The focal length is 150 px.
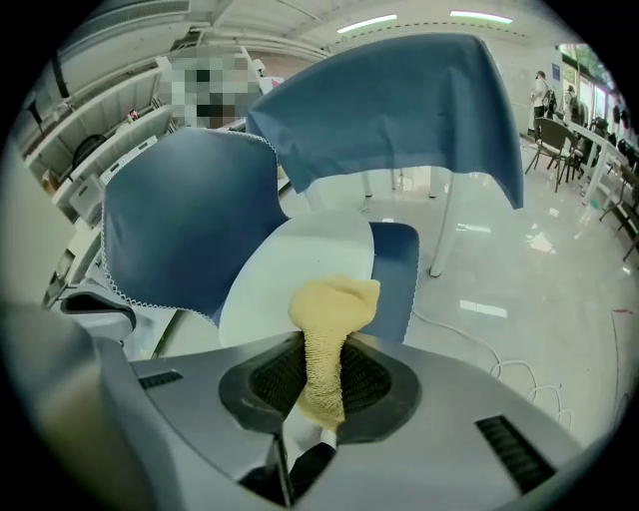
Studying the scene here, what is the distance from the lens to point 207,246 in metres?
0.298

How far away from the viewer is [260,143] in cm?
31.4

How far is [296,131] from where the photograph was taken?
34.8 centimetres

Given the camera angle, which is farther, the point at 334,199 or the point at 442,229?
the point at 334,199

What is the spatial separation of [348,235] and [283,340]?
0.821 ft

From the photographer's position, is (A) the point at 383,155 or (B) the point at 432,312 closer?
(A) the point at 383,155

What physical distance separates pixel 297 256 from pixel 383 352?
0.869 ft

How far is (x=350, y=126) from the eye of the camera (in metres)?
0.291

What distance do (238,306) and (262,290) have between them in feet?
0.211

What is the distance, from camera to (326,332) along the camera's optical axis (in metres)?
0.091

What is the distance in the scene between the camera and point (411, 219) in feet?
2.897

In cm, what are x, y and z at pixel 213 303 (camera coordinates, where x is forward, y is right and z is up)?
(30.9, -26.3, -11.2)

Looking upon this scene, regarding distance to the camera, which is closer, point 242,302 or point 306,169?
point 242,302

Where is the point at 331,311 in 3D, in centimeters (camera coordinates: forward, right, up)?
(10.2, 0.7, -3.8)

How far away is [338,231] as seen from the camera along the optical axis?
32.0 cm

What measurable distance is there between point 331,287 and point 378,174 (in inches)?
57.44

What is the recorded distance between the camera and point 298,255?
0.313 meters

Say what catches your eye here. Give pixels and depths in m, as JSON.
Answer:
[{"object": "seat", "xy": [301, 270], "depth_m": 0.284}, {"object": "cloth", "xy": [329, 330], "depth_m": 0.092}]
